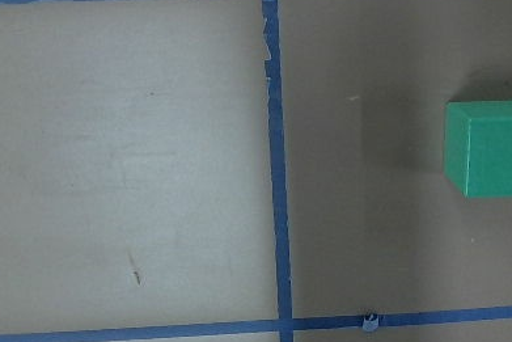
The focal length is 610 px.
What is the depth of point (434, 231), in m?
0.427
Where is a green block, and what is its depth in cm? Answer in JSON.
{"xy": [495, 148], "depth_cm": 36.7}
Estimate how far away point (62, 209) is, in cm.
41.4
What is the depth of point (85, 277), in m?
0.429
